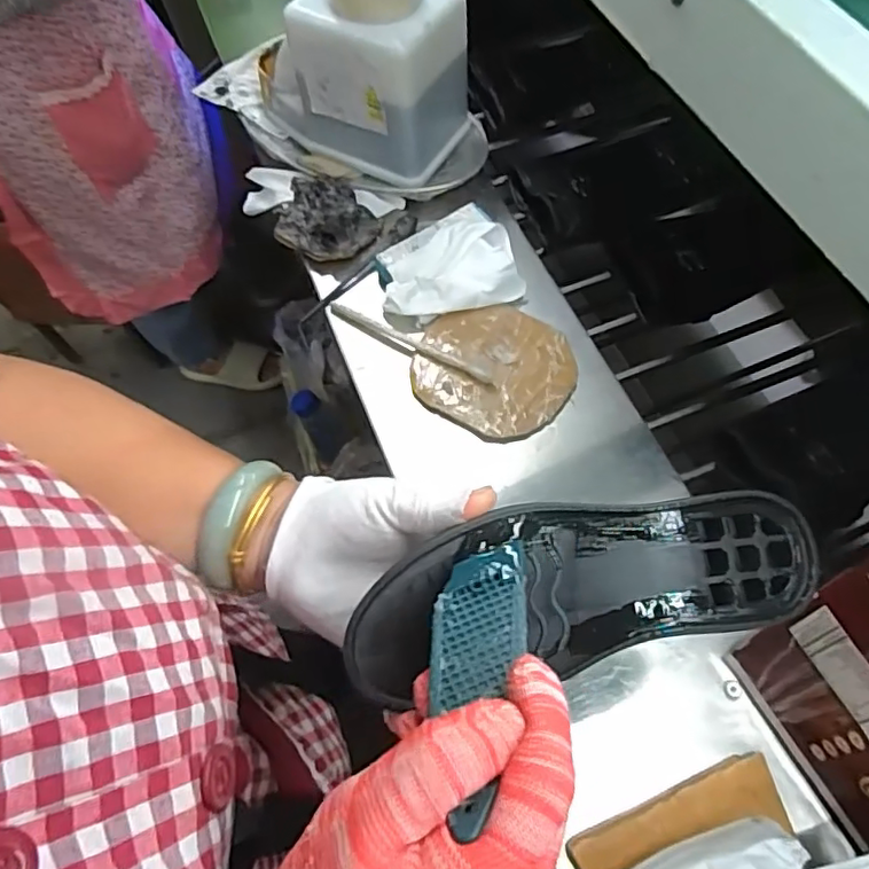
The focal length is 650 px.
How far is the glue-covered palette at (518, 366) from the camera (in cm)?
64.7
